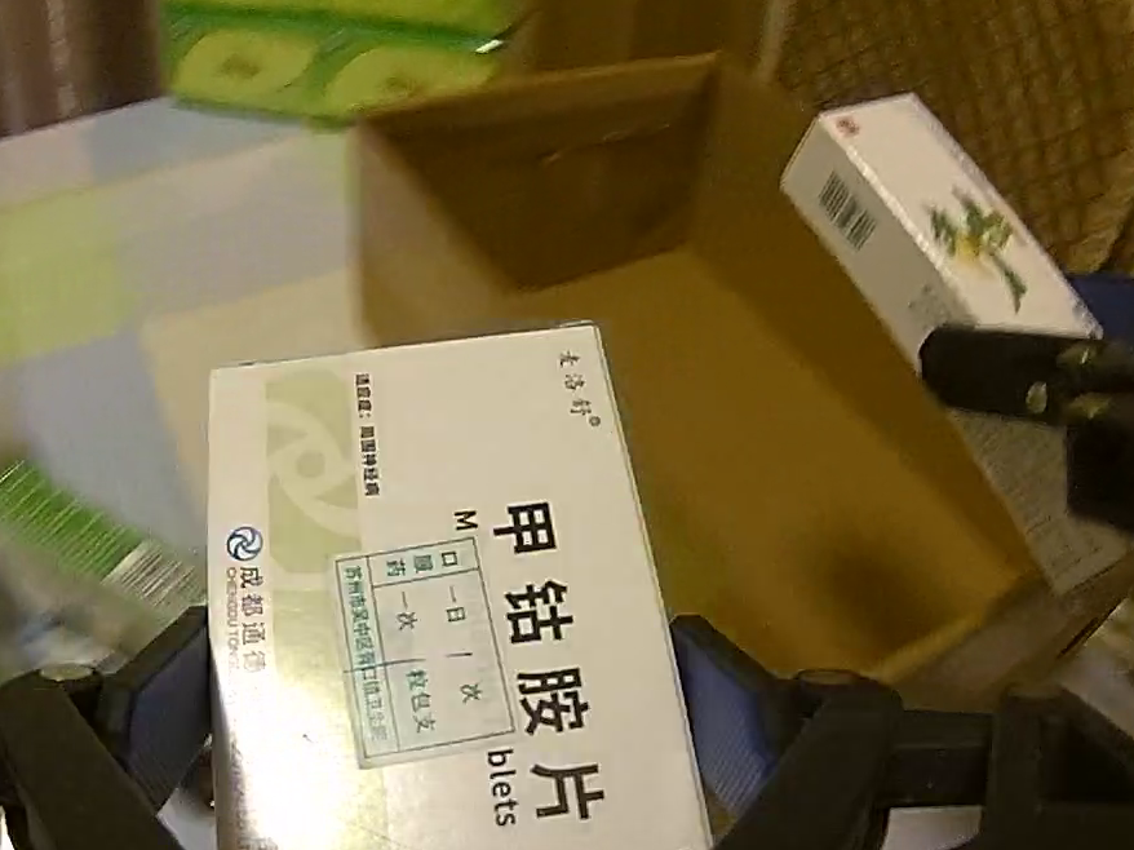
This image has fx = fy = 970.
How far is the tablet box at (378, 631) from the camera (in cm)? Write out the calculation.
Actual size: about 6.7 cm
Endpoints: (213, 638), (664, 621)
Size in pixels = sqrt((664 - 213)^2 + (638 - 621)^2) = 451 px
Depth = focal length * actual size / size in pixels = 970 * 6.7 / 451 = 14.4 cm
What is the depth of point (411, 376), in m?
0.162
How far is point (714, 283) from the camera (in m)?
0.548
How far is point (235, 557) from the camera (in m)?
0.146
